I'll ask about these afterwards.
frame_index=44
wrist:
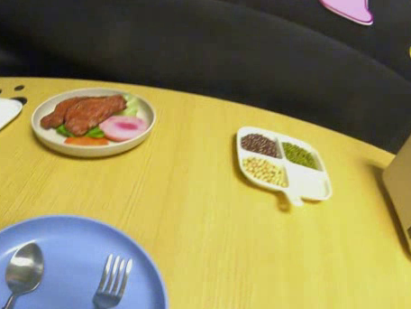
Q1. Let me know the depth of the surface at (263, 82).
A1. 655 mm

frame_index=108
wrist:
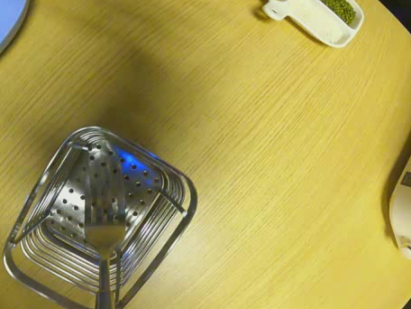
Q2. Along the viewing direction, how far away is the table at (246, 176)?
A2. 268 mm

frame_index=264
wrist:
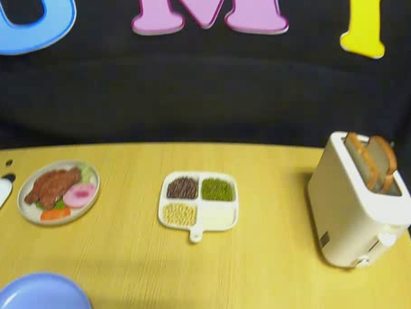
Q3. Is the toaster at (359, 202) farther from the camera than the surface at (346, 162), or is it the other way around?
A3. the surface at (346, 162)

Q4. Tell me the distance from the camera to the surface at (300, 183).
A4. 673 mm

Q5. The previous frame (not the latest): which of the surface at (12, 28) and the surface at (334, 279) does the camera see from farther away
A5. the surface at (334, 279)

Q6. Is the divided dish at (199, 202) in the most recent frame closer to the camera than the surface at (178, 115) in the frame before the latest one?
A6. no

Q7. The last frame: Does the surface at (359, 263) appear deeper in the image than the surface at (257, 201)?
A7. no

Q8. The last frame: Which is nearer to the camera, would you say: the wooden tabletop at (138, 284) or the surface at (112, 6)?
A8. the wooden tabletop at (138, 284)

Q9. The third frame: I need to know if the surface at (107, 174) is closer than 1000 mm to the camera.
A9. yes

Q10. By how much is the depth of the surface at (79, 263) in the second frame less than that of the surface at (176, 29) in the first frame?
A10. 370 mm

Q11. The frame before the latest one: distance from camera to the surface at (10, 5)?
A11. 202 mm

